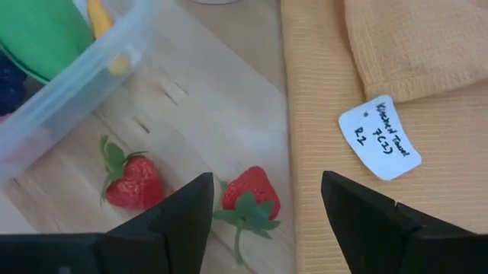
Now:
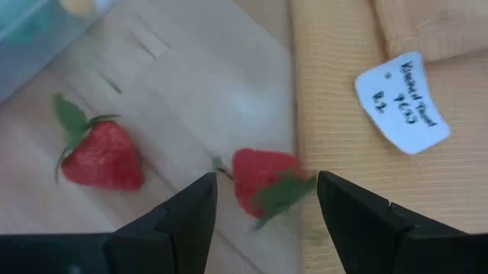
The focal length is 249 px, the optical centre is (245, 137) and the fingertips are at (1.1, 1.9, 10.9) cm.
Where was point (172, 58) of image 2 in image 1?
[190, 103]
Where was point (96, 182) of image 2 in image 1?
[131, 205]
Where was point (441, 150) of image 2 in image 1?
[413, 176]
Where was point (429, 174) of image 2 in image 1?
[405, 197]
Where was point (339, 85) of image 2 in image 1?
[326, 122]
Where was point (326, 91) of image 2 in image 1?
[315, 127]
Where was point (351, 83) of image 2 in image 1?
[335, 120]
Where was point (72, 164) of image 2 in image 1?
[114, 192]
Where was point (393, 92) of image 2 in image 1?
[371, 127]
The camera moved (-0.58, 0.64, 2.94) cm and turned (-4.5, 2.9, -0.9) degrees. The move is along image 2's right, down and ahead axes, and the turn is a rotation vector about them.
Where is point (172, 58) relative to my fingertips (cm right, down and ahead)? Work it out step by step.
Match in image 1: (190, 103)
Lens distortion: small
With the camera's turn undone = (190, 103) rotated by (4.5, -2.9, 0.9) degrees = (176, 81)
Parallax in y = 81 − 58 = 23 px
Pixels from centre = 81 − 137 = -56 px
Depth = (focal length × move down − pixels from centre × move ahead) ÷ parallax = (249 × 0.64 − (-56) × 2.94) ÷ 23 = (159.36 − (-164.64)) ÷ 23 = 324 ÷ 23 = 14.1 cm
Right of the camera = (x − centre x) × depth ÷ focal length = (172 − 245) × 14.1 ÷ 249 = -4.1 cm
Down from the camera = (y − centre y) × depth ÷ focal length = (58 − 137) × 14.1 ÷ 249 = -4.5 cm
Offset = (right, down, depth) − fingertips = (-4.1, -4.5, 14.1) − (1.1, 1.9, 10.9) = (-5.2, -6.4, 3.2) cm
Is that point where the fingertips would close? no
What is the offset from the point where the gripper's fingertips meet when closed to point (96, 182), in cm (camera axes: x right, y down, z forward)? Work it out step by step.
Match in image 1: (131, 205)
Lens distortion: small
With the camera's turn undone = (131, 205) rotated by (4.5, -2.9, 0.9) degrees = (117, 184)
Parallax in x = 117 − 96 = 21 px
Pixels from centre = 117 − 245 = -128 px
Depth = (focal length × move right − pixels from centre × move ahead) ÷ parallax = (249 × (-0.58) − (-128) × 2.94) ÷ 21 = (-144.42 − (-376.32)) ÷ 21 = 231.9 ÷ 21 = 11.0 cm
Right of the camera = (x − centre x) × depth ÷ focal length = (96 − 245) × 11.0 ÷ 249 = -6.6 cm
Down from the camera = (y − centre y) × depth ÷ focal length = (182 − 137) × 11.0 ÷ 249 = 2.0 cm
Offset = (right, down, depth) − fingertips = (-6.6, 2.0, 11.0) − (1.1, 1.9, 10.9) = (-7.7, 0.1, 0.1) cm
Is that point where the fingertips would close? no
